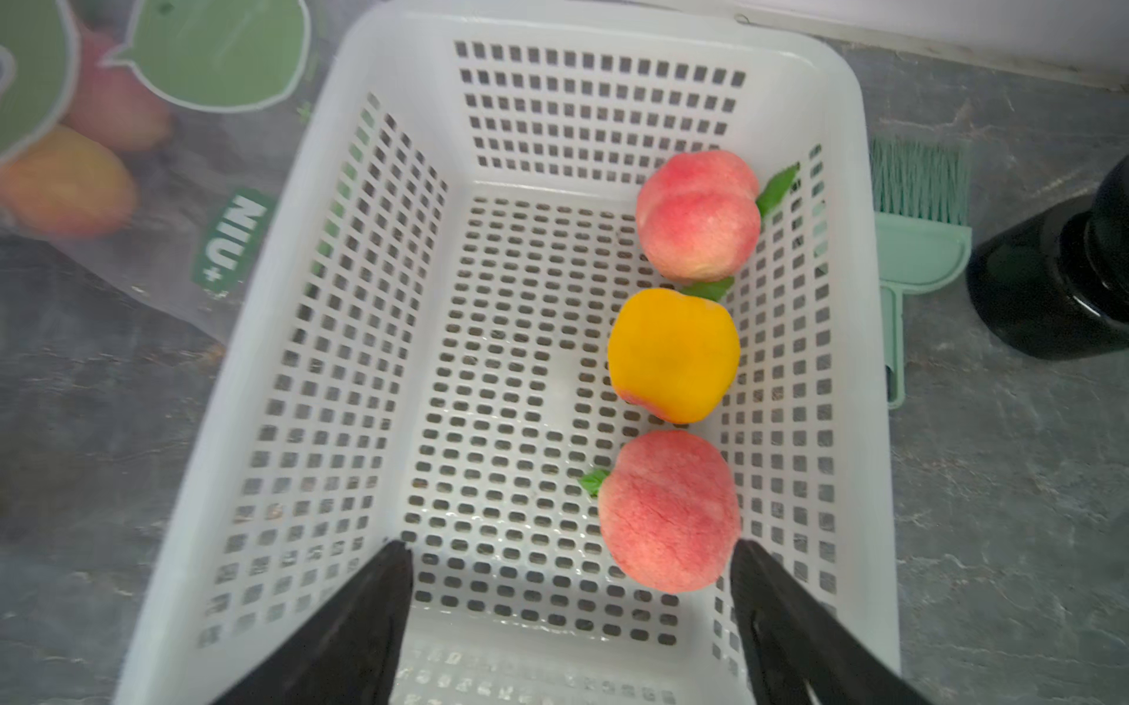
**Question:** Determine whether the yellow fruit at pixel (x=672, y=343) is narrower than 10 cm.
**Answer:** Yep.

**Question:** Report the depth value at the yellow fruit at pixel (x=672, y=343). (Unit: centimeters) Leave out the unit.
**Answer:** 20.3

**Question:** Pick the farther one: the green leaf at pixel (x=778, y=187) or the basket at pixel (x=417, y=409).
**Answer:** basket

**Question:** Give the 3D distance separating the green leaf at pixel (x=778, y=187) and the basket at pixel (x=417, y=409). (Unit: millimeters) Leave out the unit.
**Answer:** 254

